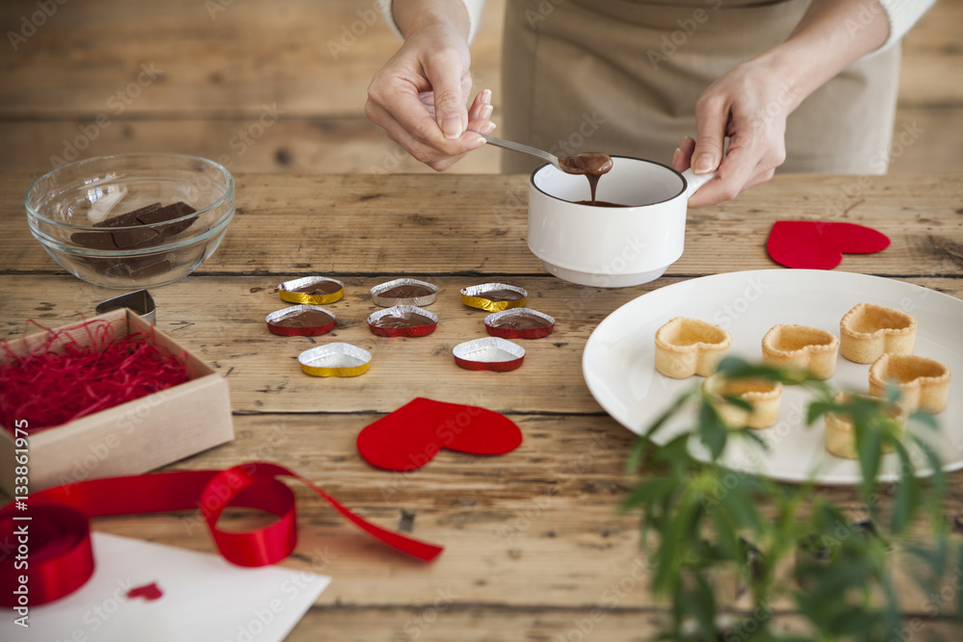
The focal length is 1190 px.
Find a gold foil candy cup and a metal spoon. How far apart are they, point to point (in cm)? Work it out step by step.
Gold foil candy cup: at (335, 360), depth ≈ 74.6 cm
Metal spoon: at (563, 163), depth ≈ 82.9 cm
Offset across the image ≈ 20.1 cm
Depth offset = 82.9 - 74.6 = 8.3 cm
Total distance = √(offset across the image² + depth offset²) = √(20.1² + 8.3²) = 21.7 cm
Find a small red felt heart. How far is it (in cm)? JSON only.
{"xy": [434, 433], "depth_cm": 67.7}
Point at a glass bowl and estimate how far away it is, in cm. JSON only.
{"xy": [140, 236], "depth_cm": 79.4}
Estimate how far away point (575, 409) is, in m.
0.70
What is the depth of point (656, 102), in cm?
107.5
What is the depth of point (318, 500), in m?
0.64
